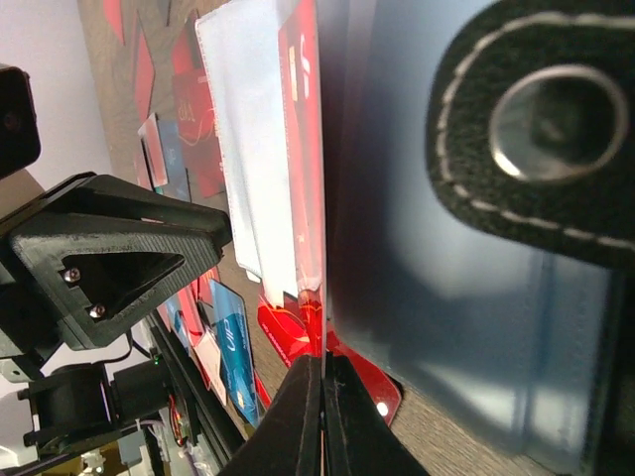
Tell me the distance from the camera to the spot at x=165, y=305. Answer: ~0.444 metres.
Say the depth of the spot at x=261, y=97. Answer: ~0.111 metres.
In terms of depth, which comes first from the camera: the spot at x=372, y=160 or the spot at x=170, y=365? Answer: The spot at x=372, y=160.
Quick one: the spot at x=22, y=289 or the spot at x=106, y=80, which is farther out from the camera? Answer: The spot at x=106, y=80.
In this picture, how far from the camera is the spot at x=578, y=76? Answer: ~0.029 metres.
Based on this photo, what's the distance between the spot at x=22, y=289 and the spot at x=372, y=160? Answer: ~0.166 metres.
